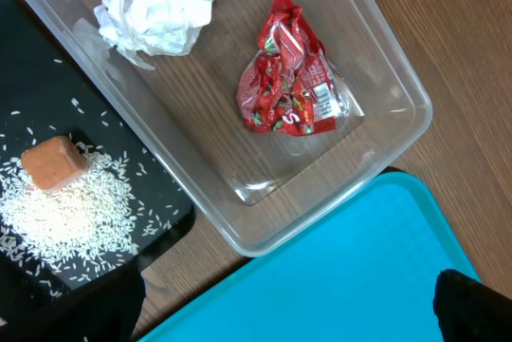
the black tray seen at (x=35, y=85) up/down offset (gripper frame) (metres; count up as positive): +0.022
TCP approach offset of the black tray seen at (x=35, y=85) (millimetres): 207
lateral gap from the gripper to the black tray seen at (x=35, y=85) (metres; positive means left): +0.227
